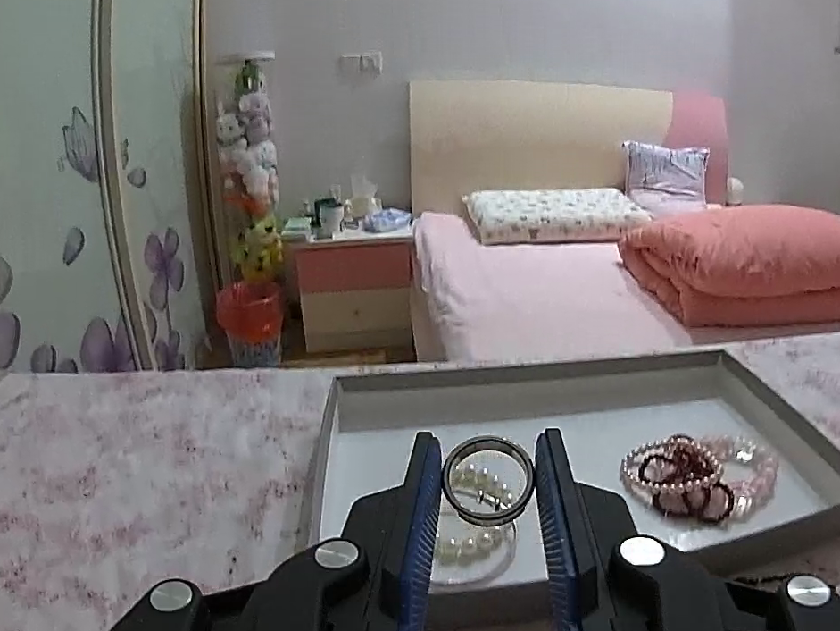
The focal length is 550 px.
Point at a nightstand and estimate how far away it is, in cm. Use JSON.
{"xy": [353, 280], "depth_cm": 204.5}
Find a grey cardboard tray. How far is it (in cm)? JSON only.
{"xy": [611, 405], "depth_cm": 42.7}
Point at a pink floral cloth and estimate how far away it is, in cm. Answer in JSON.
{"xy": [76, 493], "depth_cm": 29.1}
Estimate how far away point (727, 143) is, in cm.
242.2
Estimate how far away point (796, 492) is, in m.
0.318
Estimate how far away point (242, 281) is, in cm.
203.6
